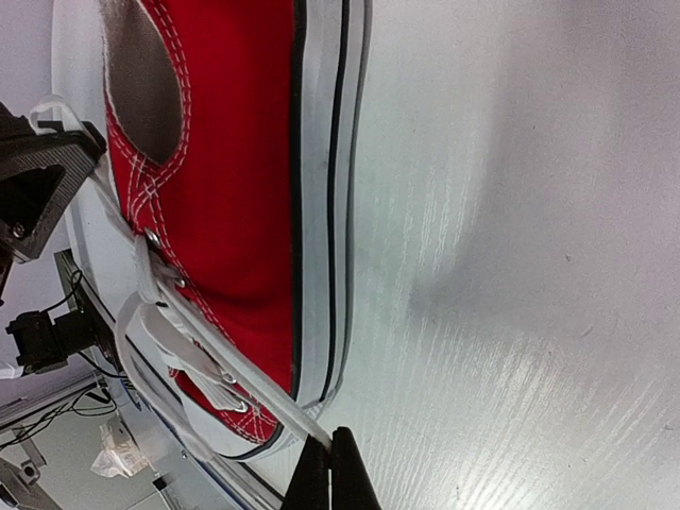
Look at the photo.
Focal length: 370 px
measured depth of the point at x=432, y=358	0.120 m.
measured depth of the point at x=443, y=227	0.104 m.
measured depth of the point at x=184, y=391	0.168 m.
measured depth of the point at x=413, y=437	0.137 m.
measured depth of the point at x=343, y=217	0.121 m.
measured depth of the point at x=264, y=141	0.090 m.
